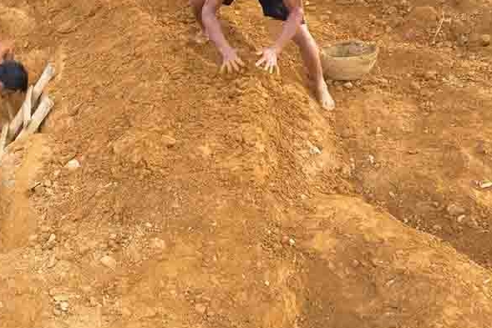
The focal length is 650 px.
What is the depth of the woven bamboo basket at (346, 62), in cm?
401.2
